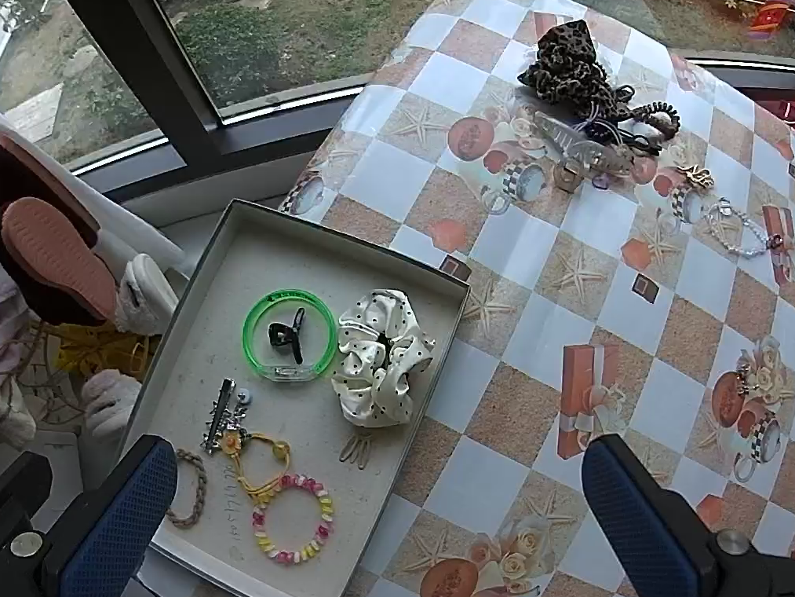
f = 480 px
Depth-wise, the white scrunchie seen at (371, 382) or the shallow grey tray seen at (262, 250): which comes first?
The white scrunchie.

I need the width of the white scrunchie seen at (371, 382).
0.064 meters.

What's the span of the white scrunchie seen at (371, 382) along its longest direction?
0.105 meters.

